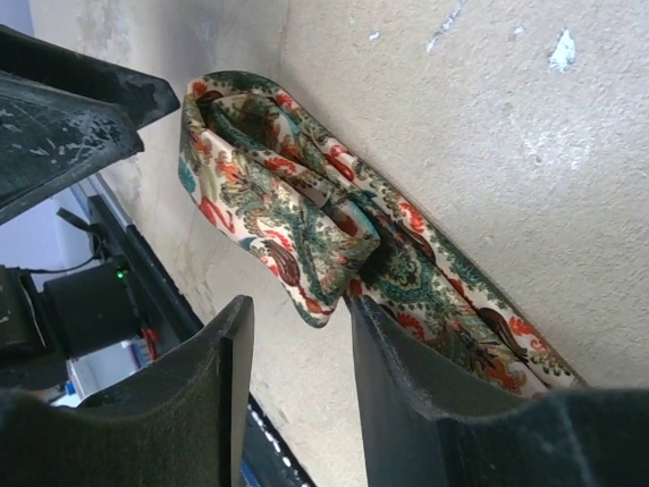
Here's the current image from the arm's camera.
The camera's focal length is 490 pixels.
Operator: Is the surface at 587,321 nearer the camera than the surface at 119,5, or is it the reverse?
a. the surface at 587,321 b. the surface at 119,5
Robot: a
Operator: Distance of the surface at 457,55 from the lens?
a. 11.9cm b. 25.6cm c. 55.2cm
Robot: a
Operator: The surface at 520,339: less than 5cm from camera?
a. Yes b. No
Robot: b
Operator: What's the length of the vector from the surface at 520,339 to the surface at 587,321?
a. 2.9cm b. 1.6cm
Robot: b
Operator: distance from the surface at 614,2 to the surface at 539,83?
Robot: 1.9cm.
Operator: From this vantage point, how far off is the surface at 614,2?
a. 2.6cm b. 9.1cm c. 17.0cm d. 4.9cm
Robot: b
Operator: i need the depth for the surface at 539,83
a. 10.6cm b. 6.9cm c. 16.3cm d. 4.5cm
Robot: a
